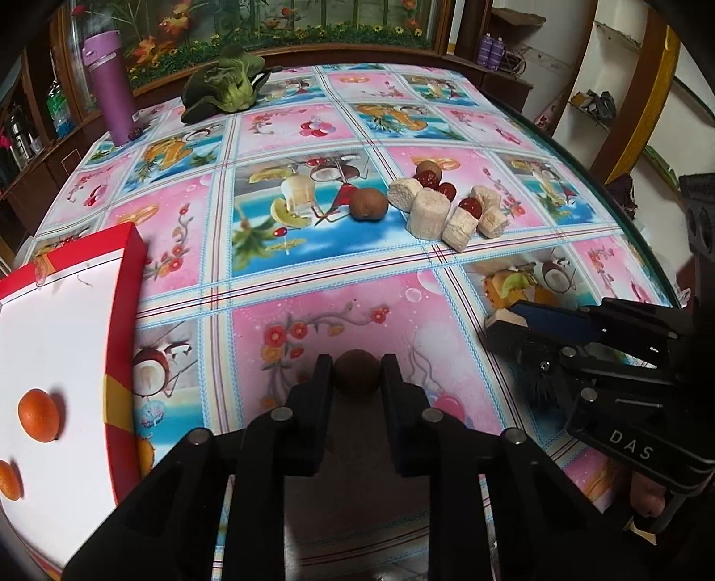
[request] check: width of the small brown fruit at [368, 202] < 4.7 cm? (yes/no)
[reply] Yes.
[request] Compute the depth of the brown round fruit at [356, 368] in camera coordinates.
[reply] Roughly 10.9 cm.
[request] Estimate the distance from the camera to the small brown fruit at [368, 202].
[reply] Depth: 16.5 cm.
